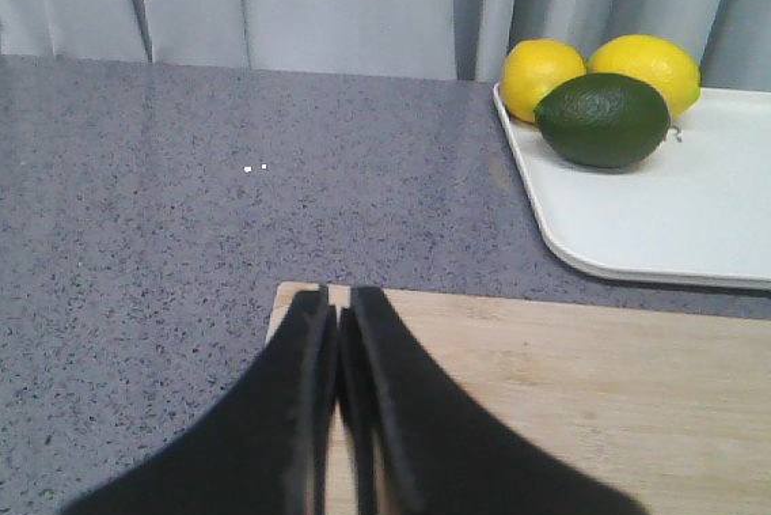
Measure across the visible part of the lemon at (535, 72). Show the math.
True size ≈ 6.3 cm
Edge pixels: (505, 104), (565, 43)
Apparent size = √((565 - 505)² + (104 - 43)²) = 86 px
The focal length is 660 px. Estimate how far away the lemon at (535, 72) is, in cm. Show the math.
Depth = focal length · true size / apparent size = 660 · 6.3 / 86 = 48.3 cm
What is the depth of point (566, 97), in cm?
44.6
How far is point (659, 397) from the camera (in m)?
0.277
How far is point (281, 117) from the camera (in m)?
0.521
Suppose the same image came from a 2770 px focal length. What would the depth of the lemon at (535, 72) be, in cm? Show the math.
Depth = focal length · true size / apparent size = 2770 · 6.3 / 86 = 202.9 cm
